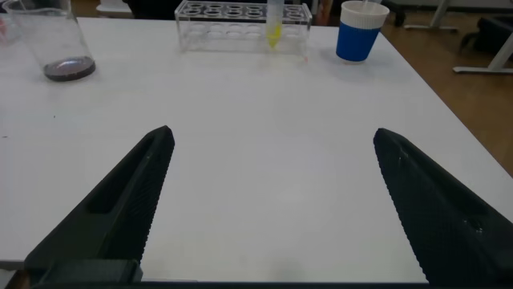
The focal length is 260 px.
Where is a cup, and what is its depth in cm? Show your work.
Location: (364, 15)
Endpoints: (339, 29), (377, 34)
Apparent size = sqrt((377 - 339)**2 + (34 - 29)**2) = 38 px
Physical size ~ 6.4 cm
Distance from the camera = focal length * physical size / apparent size = 260 * 6.4 / 38 = 43.8 cm
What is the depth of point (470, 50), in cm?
232.6
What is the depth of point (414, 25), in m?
2.68
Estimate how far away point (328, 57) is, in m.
0.50
